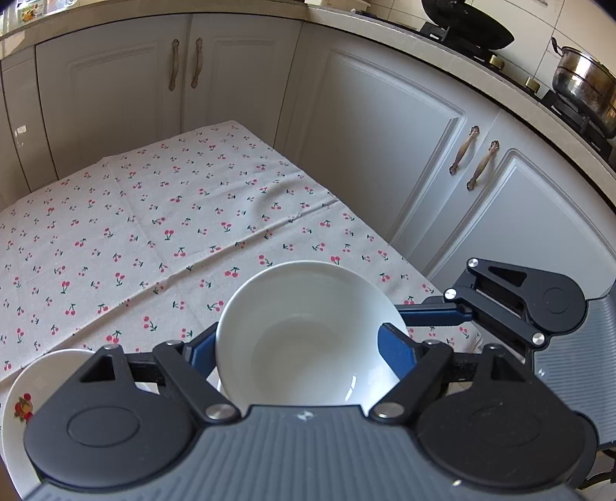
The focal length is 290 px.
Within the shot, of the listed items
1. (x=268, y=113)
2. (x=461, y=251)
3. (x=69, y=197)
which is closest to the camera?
(x=69, y=197)

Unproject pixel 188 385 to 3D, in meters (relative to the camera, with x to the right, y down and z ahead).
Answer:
(-0.032, 0.035, 0.069)

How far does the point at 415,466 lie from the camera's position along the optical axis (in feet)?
0.14

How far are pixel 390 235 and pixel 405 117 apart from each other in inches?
14.00

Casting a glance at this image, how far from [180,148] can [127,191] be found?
5.32 inches

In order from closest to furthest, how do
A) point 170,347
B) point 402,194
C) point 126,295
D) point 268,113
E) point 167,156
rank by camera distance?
point 170,347 < point 126,295 < point 167,156 < point 402,194 < point 268,113

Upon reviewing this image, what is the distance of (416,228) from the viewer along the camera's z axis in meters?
0.76

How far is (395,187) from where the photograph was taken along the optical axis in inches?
29.81

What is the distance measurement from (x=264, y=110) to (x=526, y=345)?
0.96m

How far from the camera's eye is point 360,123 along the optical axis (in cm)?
73.4

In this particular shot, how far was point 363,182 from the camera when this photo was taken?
829 millimetres

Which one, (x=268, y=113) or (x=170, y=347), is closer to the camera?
(x=170, y=347)

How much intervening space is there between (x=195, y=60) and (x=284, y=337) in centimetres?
73.1

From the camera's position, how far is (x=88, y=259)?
272mm

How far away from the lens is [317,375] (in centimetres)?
15.6

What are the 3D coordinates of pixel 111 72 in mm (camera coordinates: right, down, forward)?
(-434, -419, 431)

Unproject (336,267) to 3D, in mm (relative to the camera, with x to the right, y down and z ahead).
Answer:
(18, 5, 164)

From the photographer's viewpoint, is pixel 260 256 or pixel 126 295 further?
pixel 260 256

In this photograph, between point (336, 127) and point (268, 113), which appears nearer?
point (336, 127)

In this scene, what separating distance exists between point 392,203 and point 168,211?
62.6 centimetres

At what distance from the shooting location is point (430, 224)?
28.23 inches

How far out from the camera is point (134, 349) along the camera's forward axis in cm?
23.0

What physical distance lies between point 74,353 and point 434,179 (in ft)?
2.51
